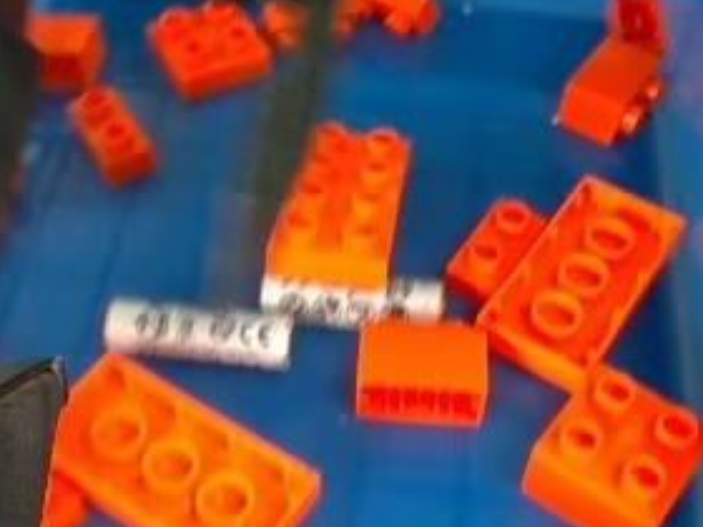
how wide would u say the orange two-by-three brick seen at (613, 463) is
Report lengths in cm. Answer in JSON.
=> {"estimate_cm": 2.9}
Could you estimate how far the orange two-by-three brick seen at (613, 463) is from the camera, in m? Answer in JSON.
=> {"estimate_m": 0.204}
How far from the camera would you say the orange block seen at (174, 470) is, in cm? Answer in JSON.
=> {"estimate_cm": 20.7}
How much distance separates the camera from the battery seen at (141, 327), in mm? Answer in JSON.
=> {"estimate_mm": 230}
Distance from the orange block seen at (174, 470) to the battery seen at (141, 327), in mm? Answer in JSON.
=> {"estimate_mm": 39}
